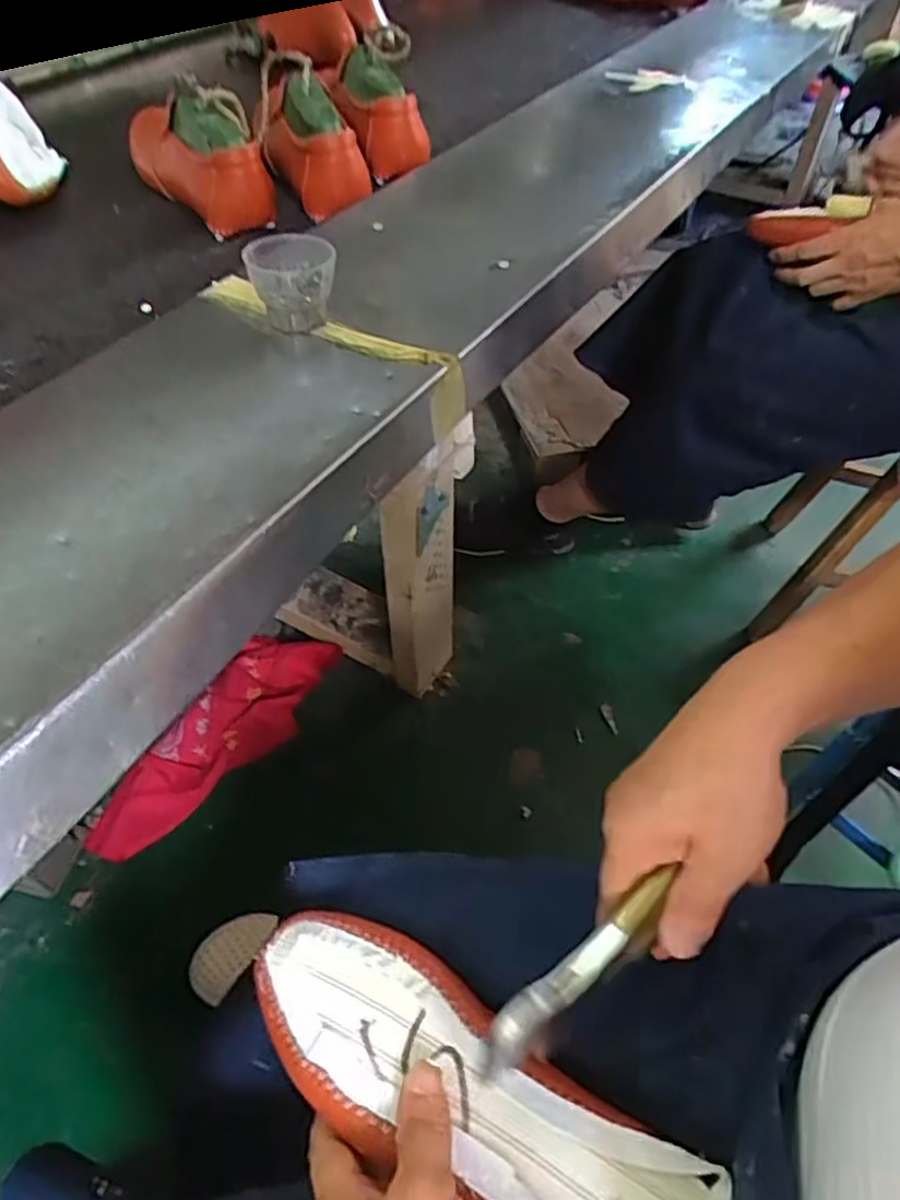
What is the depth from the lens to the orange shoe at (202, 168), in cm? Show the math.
Opposite edges: (182, 77), (252, 232)
True span across the view: about 17.1 cm
Span in pixels = sqrt((252 - 182)^2 + (232 - 77)^2) = 170 px
Focal length: about 740 px
Depth = focal length * true span / span in pixels = 740 * 17.1 / 170 = 74.4 cm
